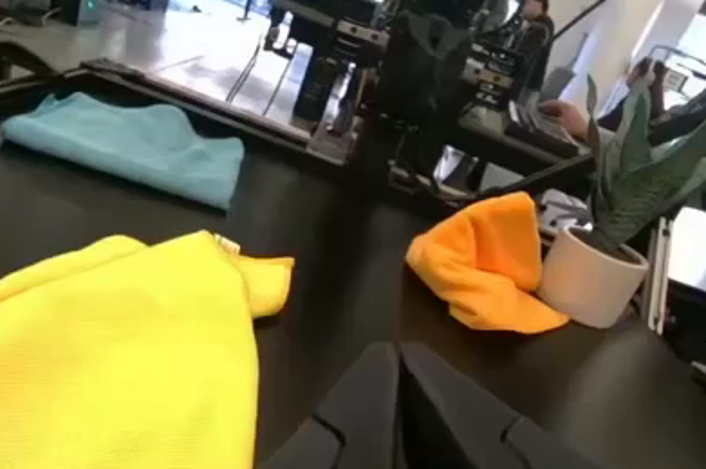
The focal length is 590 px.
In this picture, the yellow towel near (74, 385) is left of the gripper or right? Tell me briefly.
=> Looks like left.
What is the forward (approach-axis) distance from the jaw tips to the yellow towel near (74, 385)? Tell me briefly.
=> Close to 15.4 centimetres.
